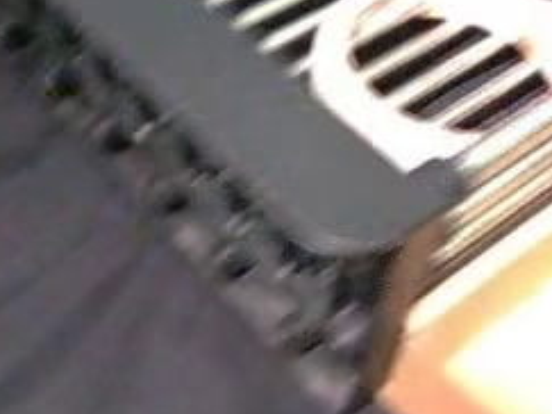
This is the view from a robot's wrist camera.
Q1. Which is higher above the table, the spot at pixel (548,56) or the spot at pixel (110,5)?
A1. the spot at pixel (110,5)

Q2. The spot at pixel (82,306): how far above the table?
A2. 0.000 m

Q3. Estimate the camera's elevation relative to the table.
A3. 0.224 m

